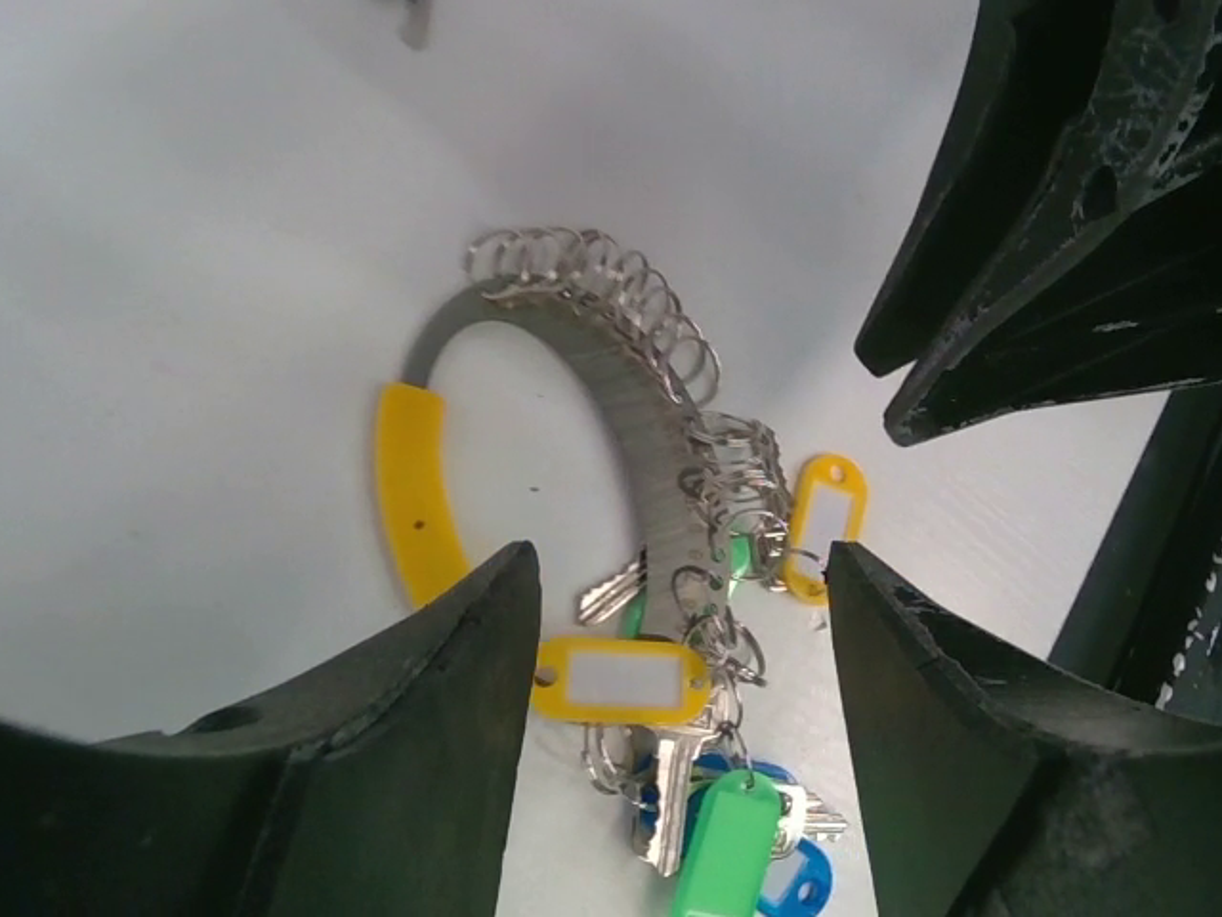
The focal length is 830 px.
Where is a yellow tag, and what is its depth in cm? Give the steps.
Location: (634, 682)
Endpoints: (618, 722), (623, 640)
Span in the image = √((623 − 618)² + (722 − 640)²) = 82 px
Physical span ≈ 2.1 cm
Distance from the camera = focal length × physical span / span in the image = 830 × 2.1 / 82 = 21.3 cm
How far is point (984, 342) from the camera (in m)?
0.173
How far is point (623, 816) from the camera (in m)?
0.216
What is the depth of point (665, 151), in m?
0.279
